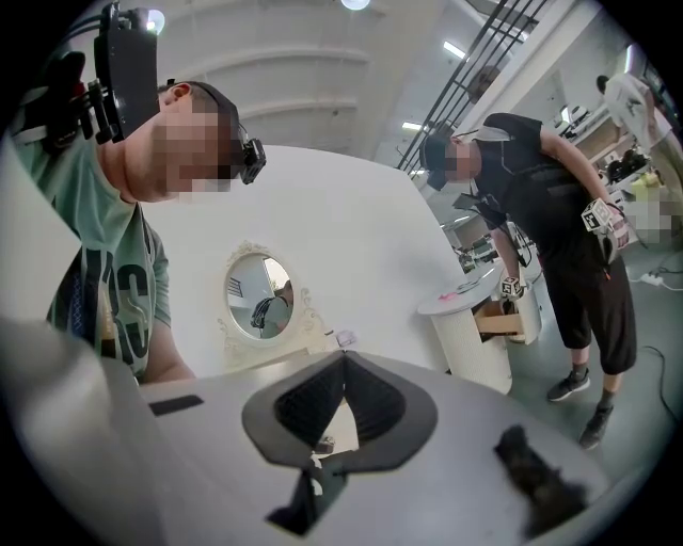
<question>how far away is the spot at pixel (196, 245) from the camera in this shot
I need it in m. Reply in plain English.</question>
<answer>0.93 m from the camera.</answer>
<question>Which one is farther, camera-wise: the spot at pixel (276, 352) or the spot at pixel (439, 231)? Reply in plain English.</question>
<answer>The spot at pixel (439, 231) sits farther back.</answer>
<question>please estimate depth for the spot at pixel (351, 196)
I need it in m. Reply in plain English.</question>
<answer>Close to 1.33 m.</answer>
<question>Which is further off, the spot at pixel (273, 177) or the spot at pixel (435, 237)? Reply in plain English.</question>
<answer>Farther: the spot at pixel (435, 237)</answer>
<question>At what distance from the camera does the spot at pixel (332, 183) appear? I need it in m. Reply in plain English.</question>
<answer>1.33 m, roughly.</answer>
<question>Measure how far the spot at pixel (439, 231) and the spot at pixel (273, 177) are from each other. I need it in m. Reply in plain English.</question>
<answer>It's about 1.66 m.</answer>
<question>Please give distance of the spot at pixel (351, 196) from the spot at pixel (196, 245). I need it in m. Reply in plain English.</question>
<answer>The distance is about 1.30 m.</answer>
